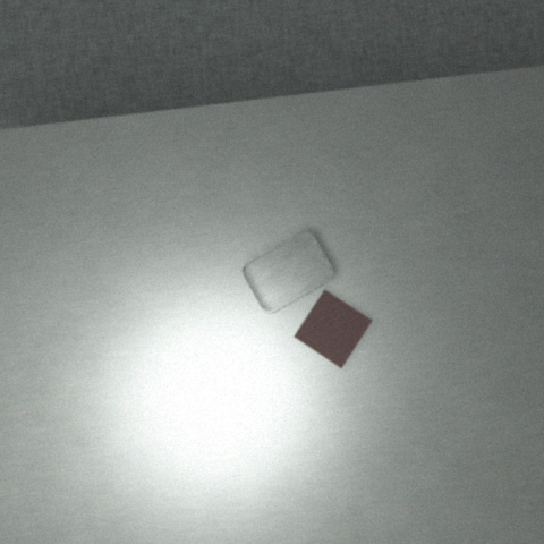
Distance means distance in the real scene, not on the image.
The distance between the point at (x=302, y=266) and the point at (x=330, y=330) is 9.8cm.
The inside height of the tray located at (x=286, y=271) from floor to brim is 1.2cm.
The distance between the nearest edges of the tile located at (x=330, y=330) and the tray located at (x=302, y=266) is 0.6cm.
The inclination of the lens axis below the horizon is 81 deg.
